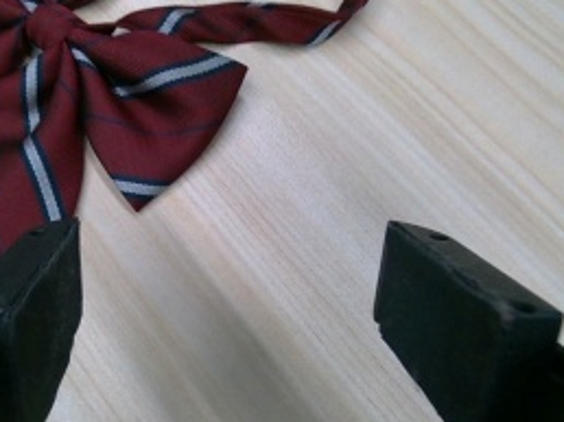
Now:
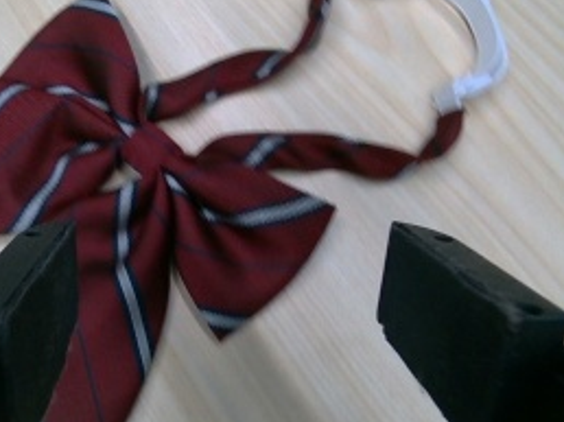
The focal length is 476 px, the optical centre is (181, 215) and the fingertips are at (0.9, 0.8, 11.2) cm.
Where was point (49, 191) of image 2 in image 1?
out of view
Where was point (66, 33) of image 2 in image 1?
out of view
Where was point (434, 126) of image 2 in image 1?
out of view
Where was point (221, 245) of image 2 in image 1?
[134, 115]
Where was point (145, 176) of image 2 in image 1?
[49, 49]
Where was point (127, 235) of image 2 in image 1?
[37, 112]
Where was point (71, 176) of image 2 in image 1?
out of view
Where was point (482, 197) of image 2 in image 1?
[401, 56]
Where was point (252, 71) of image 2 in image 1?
out of view
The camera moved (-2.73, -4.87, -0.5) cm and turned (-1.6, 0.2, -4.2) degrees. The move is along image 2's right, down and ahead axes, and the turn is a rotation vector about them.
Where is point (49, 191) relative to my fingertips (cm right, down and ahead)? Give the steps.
In image 1: out of view, so can't triangulate
Depth by eye ≈ 16.2 cm
Right of the camera = (x - centre x) * depth / focal length = (49 - 181) * 16.2 / 476 = -4.5 cm
Down from the camera = (y - centre y) * depth / focal length = (191 - 215) * 16.2 / 476 = -0.8 cm
From the fingertips = (right, down, depth) - fingertips = (-4.5, -0.8, 16.2) - (0.9, 0.8, 11.2) = (-5.4, -1.6, 5.0) cm
Is that point where the fingertips would close? no
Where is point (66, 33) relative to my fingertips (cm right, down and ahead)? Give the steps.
In image 1: out of view, so can't triangulate
Depth by eye ≈ 17.2 cm
Right of the camera = (x - centre x) * depth / focal length = (66 - 181) * 17.2 / 476 = -4.2 cm
Down from the camera = (y - centre y) * depth / focal length = (33 - 215) * 17.2 / 476 = -6.6 cm
From the fingertips = (right, down, depth) - fingertips = (-4.2, -6.6, 17.2) - (0.9, 0.8, 11.2) = (-5.1, -7.4, 6.0) cm
Is that point where the fingertips would close? no
